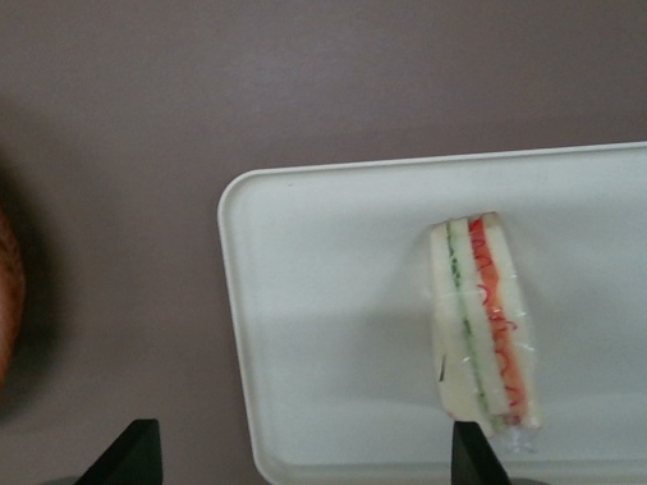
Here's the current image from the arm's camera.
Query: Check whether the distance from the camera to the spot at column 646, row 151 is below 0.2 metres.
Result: no
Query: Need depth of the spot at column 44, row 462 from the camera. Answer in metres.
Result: around 0.44 metres
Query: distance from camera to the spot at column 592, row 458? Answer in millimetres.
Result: around 372 millimetres
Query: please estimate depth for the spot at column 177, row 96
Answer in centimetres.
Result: around 36 centimetres
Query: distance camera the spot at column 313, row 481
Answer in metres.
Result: around 0.41 metres
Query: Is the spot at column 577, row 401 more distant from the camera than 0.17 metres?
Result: yes
